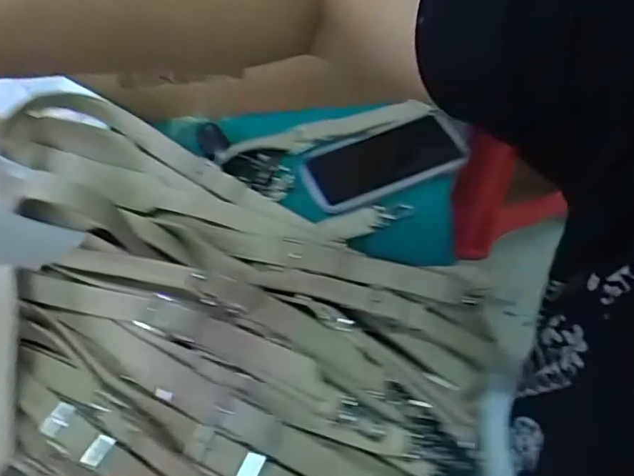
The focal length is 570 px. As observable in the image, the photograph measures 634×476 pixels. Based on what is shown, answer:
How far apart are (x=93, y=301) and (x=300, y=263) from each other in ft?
0.614

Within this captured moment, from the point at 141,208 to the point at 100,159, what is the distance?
0.302 ft

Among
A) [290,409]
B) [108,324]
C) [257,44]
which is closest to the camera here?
[257,44]

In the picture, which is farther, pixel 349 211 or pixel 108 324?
pixel 349 211

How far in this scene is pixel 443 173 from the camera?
2.001 ft

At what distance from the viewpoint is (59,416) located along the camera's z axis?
44.4 cm

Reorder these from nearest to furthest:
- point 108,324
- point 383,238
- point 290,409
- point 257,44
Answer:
point 257,44 → point 290,409 → point 108,324 → point 383,238

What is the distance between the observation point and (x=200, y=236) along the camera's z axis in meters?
0.530

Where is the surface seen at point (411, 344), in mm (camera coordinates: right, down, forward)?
(81, 91, 491)

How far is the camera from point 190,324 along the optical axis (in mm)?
454

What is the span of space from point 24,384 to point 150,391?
10.9 centimetres

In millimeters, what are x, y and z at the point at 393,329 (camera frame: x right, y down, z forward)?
(65, 78, 487)

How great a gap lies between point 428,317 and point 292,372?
140mm

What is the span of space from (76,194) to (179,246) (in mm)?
102

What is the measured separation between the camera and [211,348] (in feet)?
1.461

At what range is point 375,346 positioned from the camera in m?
0.468

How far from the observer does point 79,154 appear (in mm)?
635

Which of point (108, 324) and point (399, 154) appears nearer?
point (108, 324)

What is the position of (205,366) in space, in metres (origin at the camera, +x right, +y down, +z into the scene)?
(-0.088, 0.101, 0.441)

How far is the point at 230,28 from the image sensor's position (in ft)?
0.936

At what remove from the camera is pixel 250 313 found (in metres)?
0.457

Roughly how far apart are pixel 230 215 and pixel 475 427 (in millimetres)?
285

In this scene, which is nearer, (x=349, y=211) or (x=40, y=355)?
(x=40, y=355)
